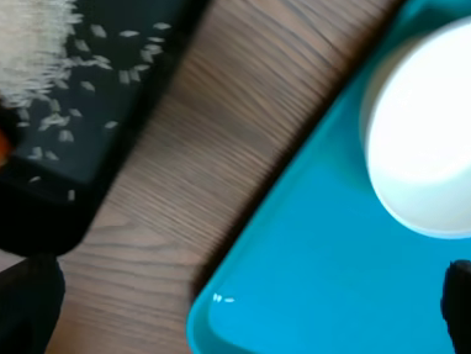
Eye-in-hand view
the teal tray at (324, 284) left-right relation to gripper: right
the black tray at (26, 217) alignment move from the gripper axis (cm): 12.8 to the left; 6.9 down
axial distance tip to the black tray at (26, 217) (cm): 10.9
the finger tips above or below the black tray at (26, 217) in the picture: below
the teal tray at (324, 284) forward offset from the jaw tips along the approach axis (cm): 13.9
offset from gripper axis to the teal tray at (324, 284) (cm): 5.1 to the right; 15.1 down
